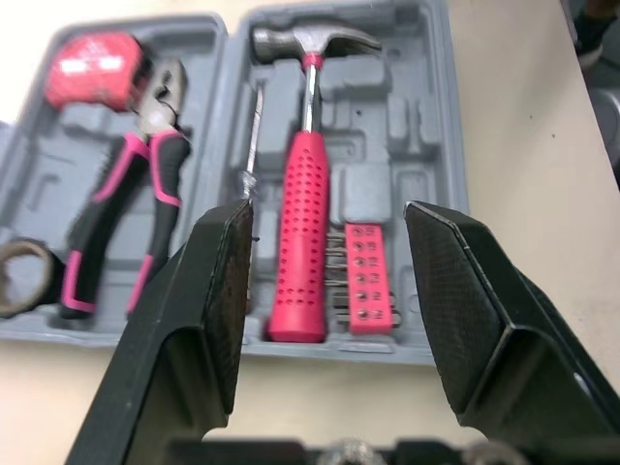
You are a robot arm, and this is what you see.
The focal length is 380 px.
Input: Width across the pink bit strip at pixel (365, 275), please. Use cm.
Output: 1.7 cm
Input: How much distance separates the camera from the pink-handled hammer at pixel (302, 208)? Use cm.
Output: 17.3 cm
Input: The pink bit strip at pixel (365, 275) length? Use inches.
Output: 1.8 in
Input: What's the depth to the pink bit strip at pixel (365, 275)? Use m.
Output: 0.158 m
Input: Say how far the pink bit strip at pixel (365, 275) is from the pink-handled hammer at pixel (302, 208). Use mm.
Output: 42 mm
